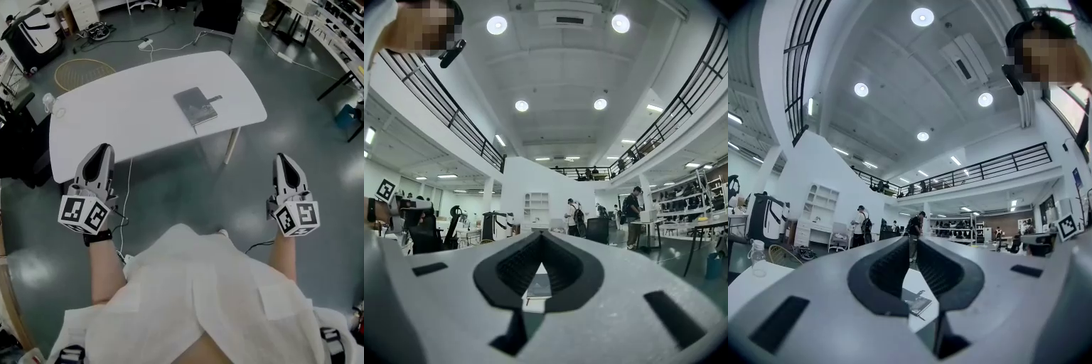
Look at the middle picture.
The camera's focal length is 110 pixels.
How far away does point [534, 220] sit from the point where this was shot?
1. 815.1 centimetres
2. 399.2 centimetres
2
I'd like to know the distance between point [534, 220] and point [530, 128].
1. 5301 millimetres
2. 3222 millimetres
1
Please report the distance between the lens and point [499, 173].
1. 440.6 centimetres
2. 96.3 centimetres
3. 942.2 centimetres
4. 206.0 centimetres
1
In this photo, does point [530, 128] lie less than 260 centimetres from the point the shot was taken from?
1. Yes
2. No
2
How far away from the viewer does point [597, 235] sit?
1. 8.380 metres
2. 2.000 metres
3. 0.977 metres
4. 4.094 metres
2
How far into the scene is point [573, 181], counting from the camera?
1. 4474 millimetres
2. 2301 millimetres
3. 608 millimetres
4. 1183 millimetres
1
